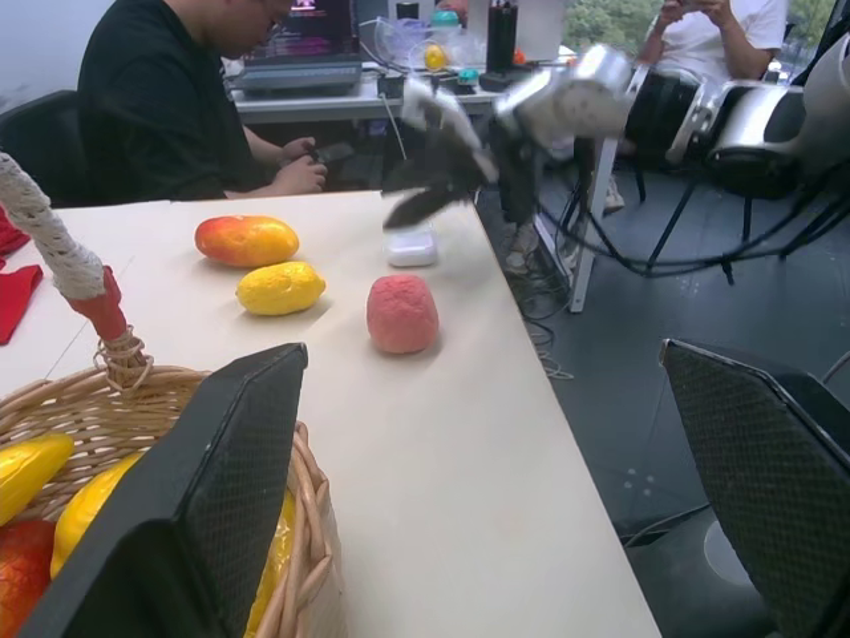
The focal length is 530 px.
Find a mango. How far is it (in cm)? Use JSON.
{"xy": [243, 242], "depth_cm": 56.6}
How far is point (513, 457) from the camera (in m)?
0.368
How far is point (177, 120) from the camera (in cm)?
88.3
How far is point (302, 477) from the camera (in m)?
0.201
